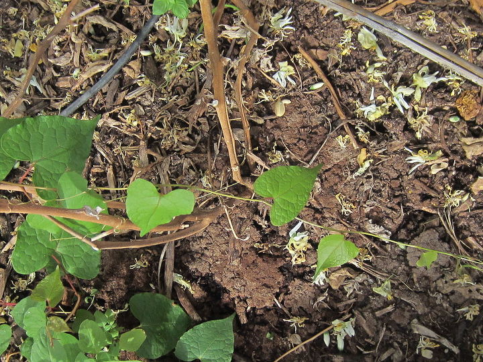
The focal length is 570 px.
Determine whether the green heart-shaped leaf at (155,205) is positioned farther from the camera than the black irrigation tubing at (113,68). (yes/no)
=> no
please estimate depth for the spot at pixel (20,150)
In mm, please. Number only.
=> 334
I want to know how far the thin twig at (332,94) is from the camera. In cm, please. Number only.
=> 39.6
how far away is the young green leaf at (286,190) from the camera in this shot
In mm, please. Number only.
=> 347
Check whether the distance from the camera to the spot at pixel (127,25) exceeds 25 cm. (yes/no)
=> yes
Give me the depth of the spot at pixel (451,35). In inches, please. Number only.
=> 15.3
